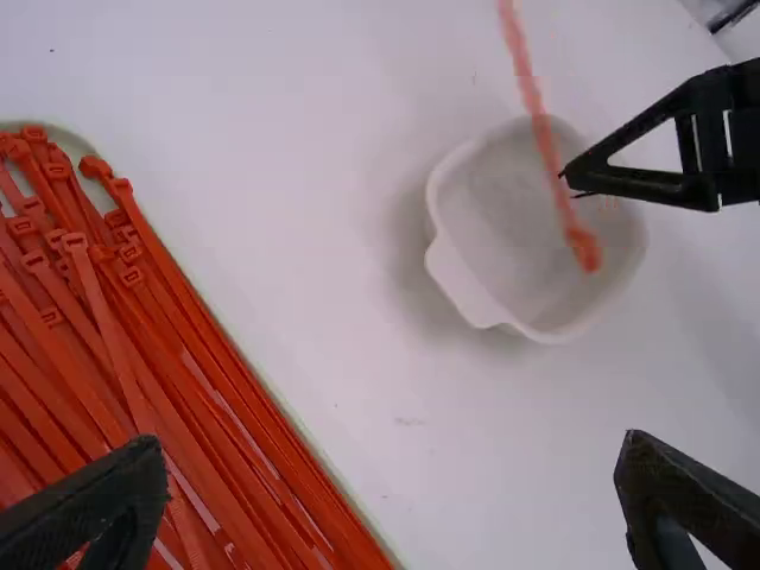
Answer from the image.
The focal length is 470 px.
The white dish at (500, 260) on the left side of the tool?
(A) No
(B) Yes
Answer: (A) No
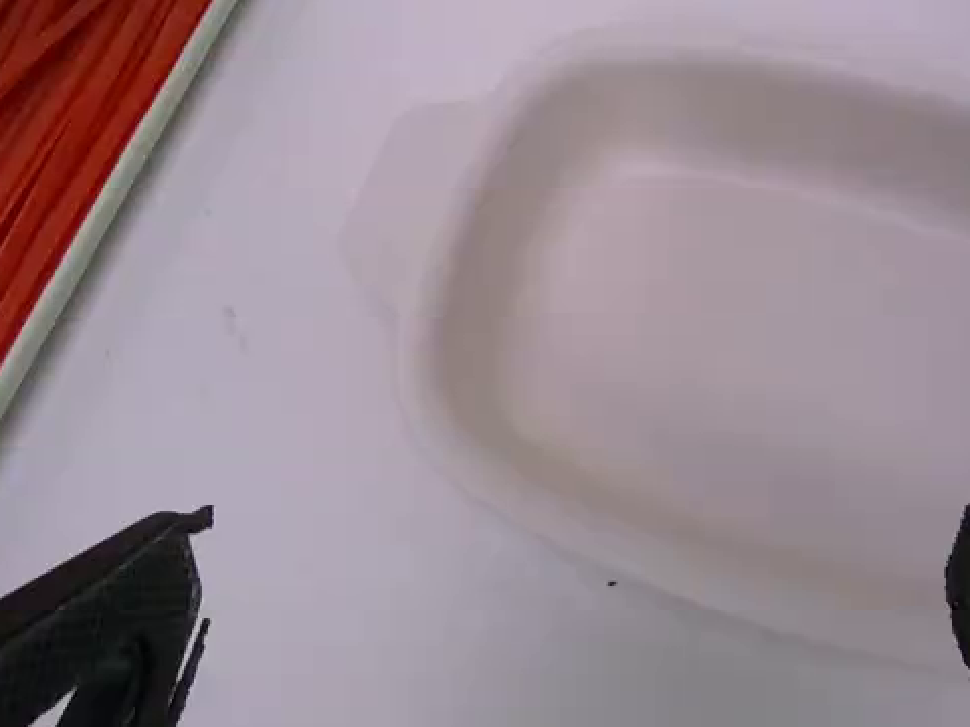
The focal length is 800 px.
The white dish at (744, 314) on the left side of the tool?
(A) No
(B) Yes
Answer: (A) No
